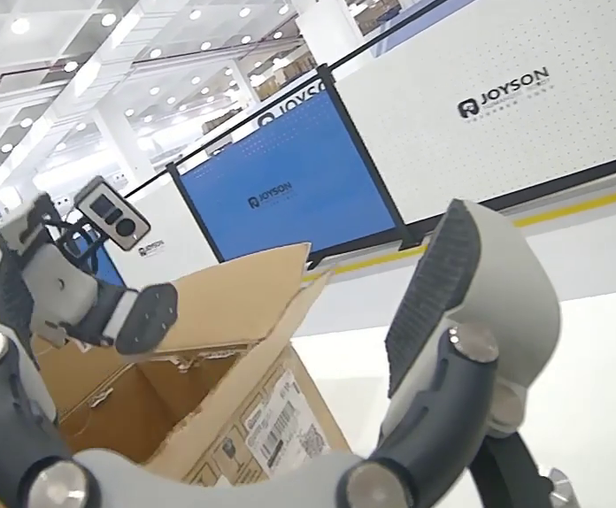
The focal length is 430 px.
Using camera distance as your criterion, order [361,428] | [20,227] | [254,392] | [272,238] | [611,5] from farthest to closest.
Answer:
[272,238]
[611,5]
[361,428]
[254,392]
[20,227]

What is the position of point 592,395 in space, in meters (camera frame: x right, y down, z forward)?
(0.248, 0.124, 0.430)

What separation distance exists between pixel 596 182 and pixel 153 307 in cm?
251.3

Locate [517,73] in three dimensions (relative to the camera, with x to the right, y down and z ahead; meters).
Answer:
(1.001, -0.845, 2.069)

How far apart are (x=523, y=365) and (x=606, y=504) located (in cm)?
34.8

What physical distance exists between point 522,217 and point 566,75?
725 mm

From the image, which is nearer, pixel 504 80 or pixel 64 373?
pixel 64 373

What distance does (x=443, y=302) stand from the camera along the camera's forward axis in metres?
0.085

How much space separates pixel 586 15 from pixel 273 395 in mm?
2230

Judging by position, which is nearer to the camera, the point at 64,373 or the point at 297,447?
the point at 297,447

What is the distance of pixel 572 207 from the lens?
2199mm

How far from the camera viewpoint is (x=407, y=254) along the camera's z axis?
256.7cm

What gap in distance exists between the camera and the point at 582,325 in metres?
0.507

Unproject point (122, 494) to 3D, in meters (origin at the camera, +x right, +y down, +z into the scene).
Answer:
(-0.026, 0.034, 0.061)

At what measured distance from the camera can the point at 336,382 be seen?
0.631 m

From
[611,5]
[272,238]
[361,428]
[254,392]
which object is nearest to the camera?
[254,392]

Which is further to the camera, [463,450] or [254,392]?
[254,392]

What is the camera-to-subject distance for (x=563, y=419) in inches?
16.66

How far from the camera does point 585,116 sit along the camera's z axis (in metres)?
2.058

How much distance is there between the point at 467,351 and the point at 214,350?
1.514ft

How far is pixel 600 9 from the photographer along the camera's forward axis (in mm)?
1811

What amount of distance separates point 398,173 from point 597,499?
7.590 feet

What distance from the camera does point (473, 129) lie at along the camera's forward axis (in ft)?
7.481
